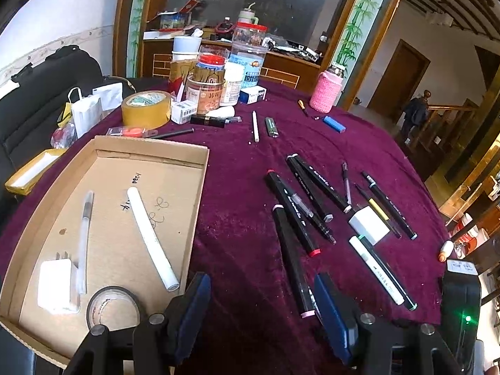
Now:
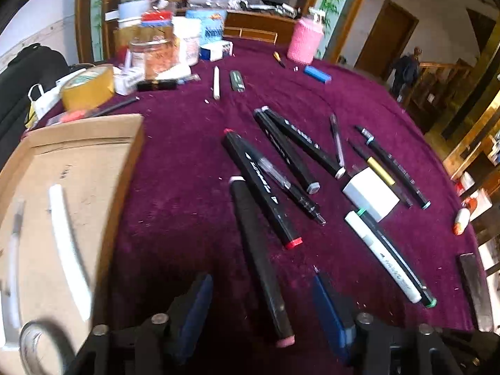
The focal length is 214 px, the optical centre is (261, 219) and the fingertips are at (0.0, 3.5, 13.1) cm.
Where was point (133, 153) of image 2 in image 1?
[203, 177]
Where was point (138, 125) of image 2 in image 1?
[206, 155]
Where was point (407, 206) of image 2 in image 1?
[398, 236]
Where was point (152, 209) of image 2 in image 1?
[216, 219]
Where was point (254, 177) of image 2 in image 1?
[290, 207]
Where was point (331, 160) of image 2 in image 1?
[341, 199]
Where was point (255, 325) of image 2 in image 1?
[288, 302]
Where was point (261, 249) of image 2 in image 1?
[295, 253]
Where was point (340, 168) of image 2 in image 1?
[347, 205]
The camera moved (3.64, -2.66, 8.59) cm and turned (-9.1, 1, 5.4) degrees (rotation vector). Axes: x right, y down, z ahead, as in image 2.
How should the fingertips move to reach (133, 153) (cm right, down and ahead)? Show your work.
In image 1: (203, 177)
Lens distortion: too large to triangulate
Depth by eye ≈ 17.3 cm
Right of the camera ≈ -12.5 cm
Down from the camera ≈ -6.4 cm
Offset = (right, down, depth) - fingertips = (-12.5, -6.4, 17.3) - (0.0, 3.5, 13.1) = (-12.5, -9.9, 4.2) cm
Between the fingers? no
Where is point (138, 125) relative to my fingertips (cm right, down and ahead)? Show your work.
In image 1: (206, 155)
Lens distortion: too large to triangulate
Depth by eye ≈ 17.5 cm
Right of the camera ≈ -12.4 cm
Down from the camera ≈ -9.5 cm
Offset = (right, down, depth) - fingertips = (-12.4, -9.5, 17.5) - (0.0, 3.5, 13.1) = (-12.4, -13.0, 4.4) cm
Between the fingers? no
